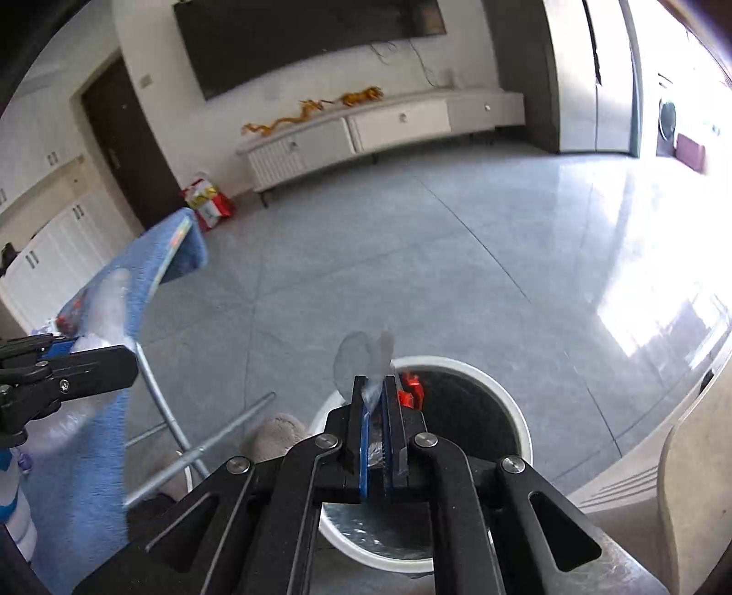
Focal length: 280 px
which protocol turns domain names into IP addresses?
DNS
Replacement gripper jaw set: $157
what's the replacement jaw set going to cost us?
The replacement gripper jaw set costs $157.
How far would I have to move to get from the grey floor at <412, 256> to point <266, 232> in a straight line?
79.4 cm
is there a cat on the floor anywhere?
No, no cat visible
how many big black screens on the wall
One
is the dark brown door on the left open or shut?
The dark brown door is shut.
